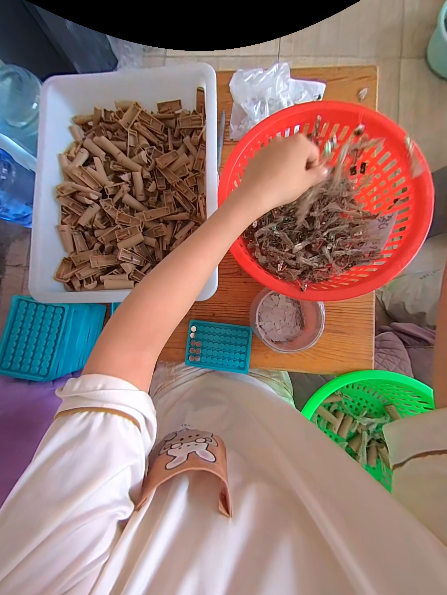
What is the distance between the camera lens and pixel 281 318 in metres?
0.41

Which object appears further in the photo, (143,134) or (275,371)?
(275,371)

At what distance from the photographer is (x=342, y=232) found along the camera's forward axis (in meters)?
0.38

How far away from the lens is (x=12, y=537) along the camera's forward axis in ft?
0.41

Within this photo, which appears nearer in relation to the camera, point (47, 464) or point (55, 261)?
point (47, 464)

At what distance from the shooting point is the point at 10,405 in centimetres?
30.5

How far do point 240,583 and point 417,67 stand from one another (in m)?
1.78

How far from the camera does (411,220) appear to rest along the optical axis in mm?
327

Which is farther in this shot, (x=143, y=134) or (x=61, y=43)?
(x=61, y=43)

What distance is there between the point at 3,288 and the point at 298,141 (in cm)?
145.2

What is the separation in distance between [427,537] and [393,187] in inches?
17.81

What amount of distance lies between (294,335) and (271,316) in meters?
0.06

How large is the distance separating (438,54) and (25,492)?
69.93 inches

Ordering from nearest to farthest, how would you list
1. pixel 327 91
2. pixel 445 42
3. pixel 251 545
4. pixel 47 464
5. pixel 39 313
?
pixel 47 464, pixel 251 545, pixel 39 313, pixel 327 91, pixel 445 42

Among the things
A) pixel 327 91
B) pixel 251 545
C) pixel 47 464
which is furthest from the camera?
pixel 327 91

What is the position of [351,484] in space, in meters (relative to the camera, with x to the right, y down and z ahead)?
(0.135, 0.198, 0.214)

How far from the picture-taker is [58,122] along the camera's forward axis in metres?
0.38

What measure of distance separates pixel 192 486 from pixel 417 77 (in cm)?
172.2

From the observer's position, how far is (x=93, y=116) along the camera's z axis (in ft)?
1.32

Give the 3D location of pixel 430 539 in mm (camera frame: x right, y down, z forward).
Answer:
(166, 194, 163)

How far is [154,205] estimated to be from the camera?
1.350 ft

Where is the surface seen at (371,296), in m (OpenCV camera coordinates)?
(0.306, -0.002, 0.419)

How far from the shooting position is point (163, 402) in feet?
1.35
